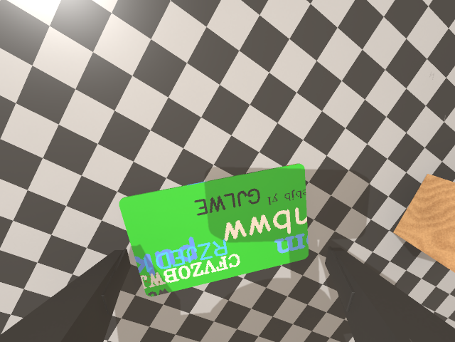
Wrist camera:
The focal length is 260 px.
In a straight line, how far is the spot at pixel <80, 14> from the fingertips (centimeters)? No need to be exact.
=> 11 cm
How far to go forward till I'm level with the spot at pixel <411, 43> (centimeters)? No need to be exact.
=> 5 cm
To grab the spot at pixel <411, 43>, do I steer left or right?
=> Right
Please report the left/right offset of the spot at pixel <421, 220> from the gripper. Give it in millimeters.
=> Right: 100 mm
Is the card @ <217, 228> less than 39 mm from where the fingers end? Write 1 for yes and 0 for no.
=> 1
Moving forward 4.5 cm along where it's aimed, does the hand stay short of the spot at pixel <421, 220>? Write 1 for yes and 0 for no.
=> 0
